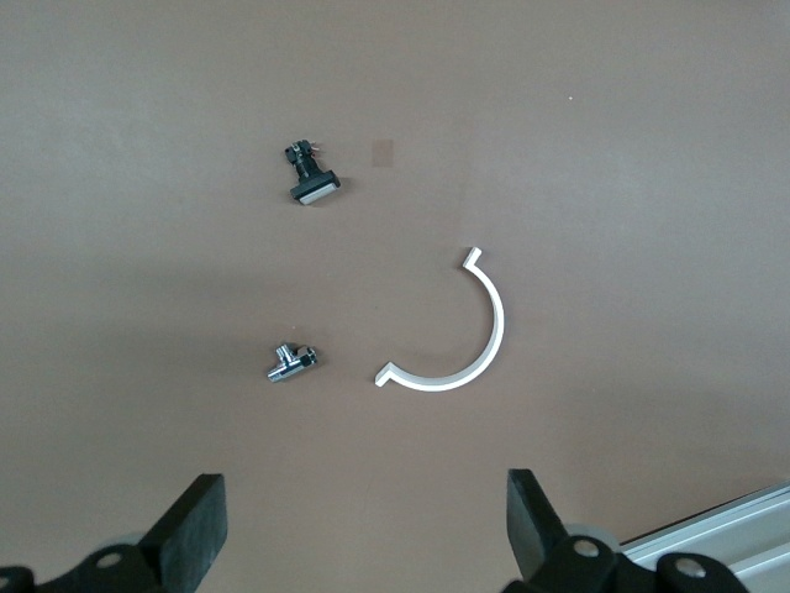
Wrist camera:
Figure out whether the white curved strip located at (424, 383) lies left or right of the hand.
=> Right
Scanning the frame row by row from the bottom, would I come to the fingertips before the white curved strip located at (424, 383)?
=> Yes
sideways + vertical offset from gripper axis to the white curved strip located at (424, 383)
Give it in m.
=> Right: 0.039 m, then down: 0.068 m
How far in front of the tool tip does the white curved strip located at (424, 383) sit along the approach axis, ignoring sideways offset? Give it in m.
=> 0.392 m
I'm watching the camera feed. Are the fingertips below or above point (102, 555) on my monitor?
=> Above
